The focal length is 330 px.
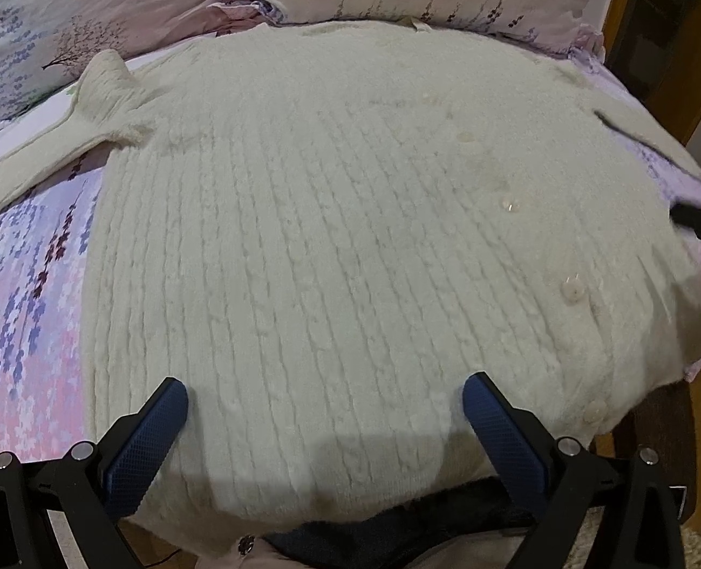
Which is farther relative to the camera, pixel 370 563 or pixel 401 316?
pixel 370 563

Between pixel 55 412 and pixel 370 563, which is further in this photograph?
pixel 370 563

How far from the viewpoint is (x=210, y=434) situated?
97mm

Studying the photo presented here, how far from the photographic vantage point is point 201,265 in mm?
129

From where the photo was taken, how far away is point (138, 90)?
0.647 feet

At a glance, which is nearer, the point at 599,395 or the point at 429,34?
the point at 599,395

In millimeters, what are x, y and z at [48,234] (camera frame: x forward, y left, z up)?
(146, 192, 32)

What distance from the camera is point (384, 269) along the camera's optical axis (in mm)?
133

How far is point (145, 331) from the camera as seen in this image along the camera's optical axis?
11.2 centimetres

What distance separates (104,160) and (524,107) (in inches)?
13.54

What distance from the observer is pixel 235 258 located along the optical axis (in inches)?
5.19

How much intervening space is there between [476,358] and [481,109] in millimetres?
200

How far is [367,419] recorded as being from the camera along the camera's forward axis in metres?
0.104

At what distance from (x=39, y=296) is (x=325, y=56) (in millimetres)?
292

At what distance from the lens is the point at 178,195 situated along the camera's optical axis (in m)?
0.150

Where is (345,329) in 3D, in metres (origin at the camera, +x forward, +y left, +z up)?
(0.119, 0.002, -0.016)

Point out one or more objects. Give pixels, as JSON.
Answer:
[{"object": "cream cable-knit cardigan", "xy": [327, 234]}]

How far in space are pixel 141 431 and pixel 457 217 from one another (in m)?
0.152
